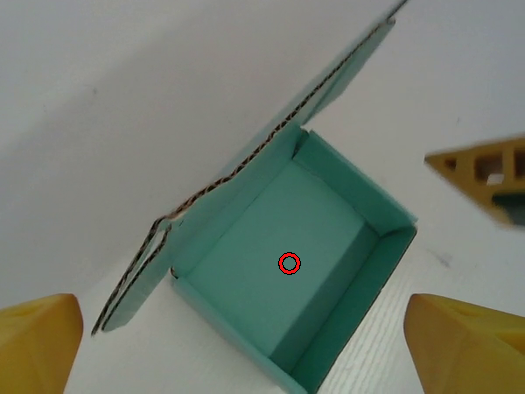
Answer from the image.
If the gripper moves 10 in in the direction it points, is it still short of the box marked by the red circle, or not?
No
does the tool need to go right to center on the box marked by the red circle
Yes
